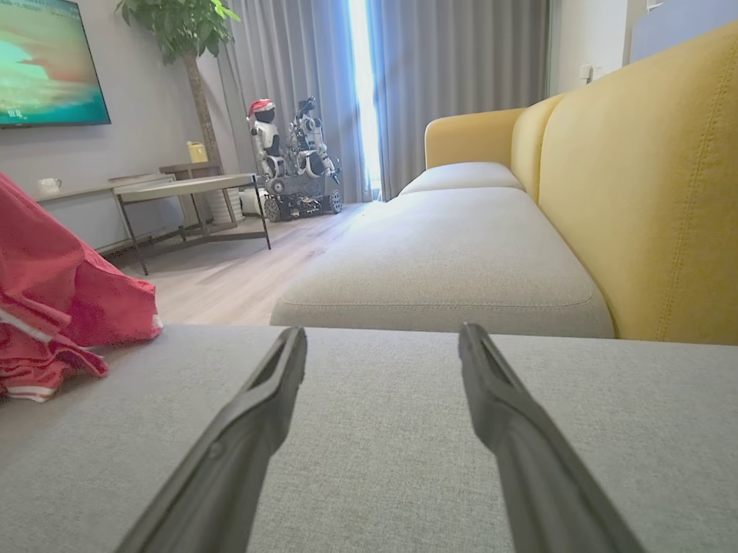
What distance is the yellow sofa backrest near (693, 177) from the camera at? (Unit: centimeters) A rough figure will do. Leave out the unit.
41

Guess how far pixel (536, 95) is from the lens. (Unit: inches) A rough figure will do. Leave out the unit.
128

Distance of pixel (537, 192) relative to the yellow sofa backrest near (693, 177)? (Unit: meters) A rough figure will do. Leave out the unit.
1.14

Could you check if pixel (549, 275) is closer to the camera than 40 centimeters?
No.

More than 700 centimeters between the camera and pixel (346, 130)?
No.

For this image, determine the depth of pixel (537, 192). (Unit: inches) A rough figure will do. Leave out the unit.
59

